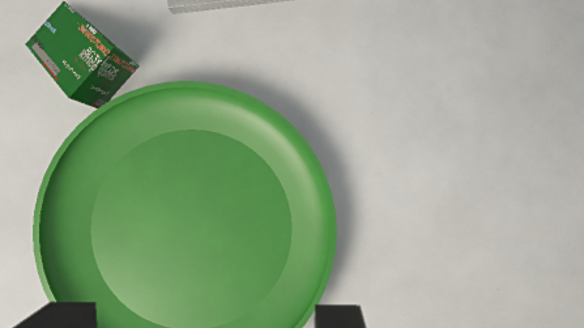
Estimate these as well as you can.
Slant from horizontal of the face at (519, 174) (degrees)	0 deg
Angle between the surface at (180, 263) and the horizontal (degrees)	0 deg
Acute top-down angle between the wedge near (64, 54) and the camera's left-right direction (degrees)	41 deg
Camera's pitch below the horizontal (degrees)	87 deg
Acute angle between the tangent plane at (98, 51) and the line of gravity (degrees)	61 deg
